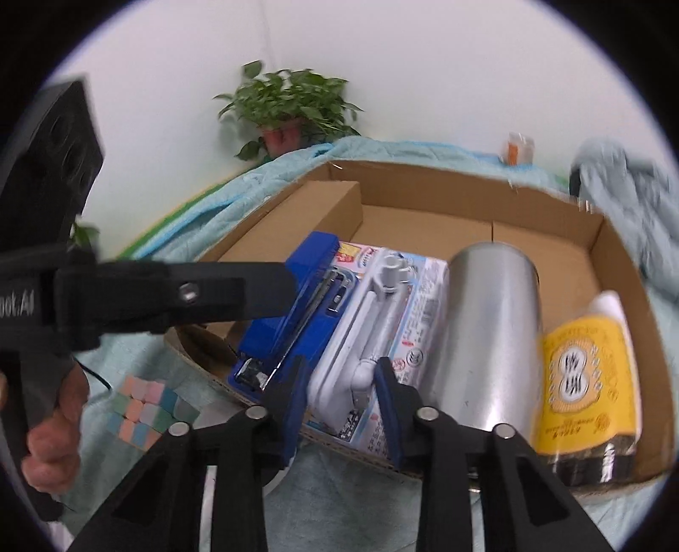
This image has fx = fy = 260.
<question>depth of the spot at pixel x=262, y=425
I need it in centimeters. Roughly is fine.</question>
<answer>7 cm</answer>
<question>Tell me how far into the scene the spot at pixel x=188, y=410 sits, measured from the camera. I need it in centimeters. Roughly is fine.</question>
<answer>19 cm</answer>
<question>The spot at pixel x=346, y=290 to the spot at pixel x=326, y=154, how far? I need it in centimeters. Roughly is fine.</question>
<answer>56 cm</answer>
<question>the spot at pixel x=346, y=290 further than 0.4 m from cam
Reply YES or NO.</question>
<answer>NO</answer>
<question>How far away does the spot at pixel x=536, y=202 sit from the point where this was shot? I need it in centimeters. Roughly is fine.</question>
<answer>28 cm</answer>
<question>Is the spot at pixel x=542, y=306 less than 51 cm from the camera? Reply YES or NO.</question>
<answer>YES</answer>
